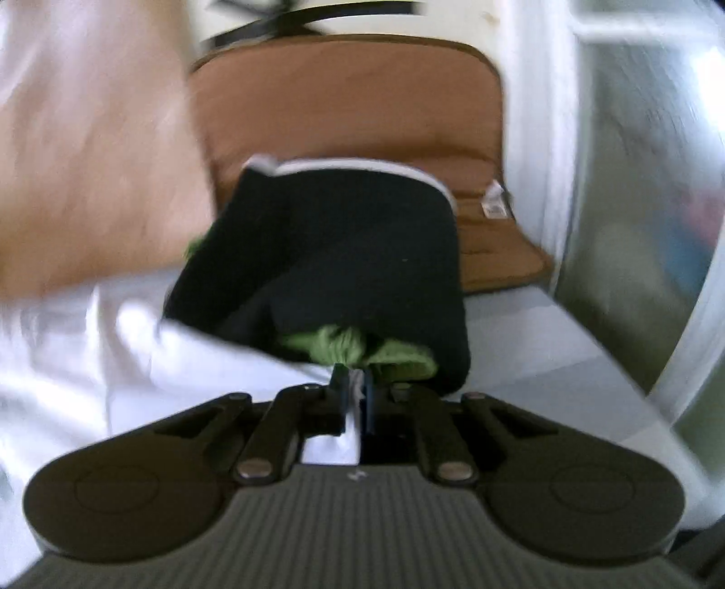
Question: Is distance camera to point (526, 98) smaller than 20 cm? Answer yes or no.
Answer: no

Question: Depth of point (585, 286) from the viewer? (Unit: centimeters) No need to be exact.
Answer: around 30 cm

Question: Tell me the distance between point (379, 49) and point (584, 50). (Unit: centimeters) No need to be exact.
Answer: around 20 cm

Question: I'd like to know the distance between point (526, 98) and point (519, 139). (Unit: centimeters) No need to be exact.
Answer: around 5 cm

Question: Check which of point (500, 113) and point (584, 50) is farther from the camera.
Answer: point (500, 113)

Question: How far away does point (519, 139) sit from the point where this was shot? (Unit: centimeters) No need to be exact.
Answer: around 31 cm

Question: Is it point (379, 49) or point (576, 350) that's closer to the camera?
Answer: point (576, 350)

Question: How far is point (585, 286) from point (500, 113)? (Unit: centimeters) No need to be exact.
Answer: around 21 cm

